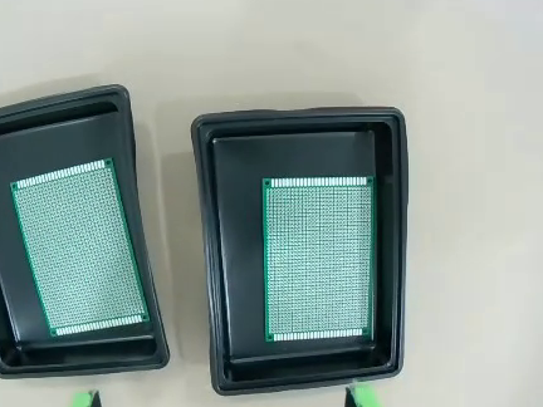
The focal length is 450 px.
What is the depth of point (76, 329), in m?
0.33
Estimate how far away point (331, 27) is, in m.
0.28
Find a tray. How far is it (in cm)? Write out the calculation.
Position in the image: (250, 148)
Edge pixels: (206, 255), (404, 239)
Apparent size = √((404 − 206)² + (255 − 239)²) = 199 px
Actual size ≈ 13.4 cm
Depth = focal length × actual size ÷ apparent size = 450 × 13.4 ÷ 199 = 30.3 cm
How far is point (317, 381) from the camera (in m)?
0.32
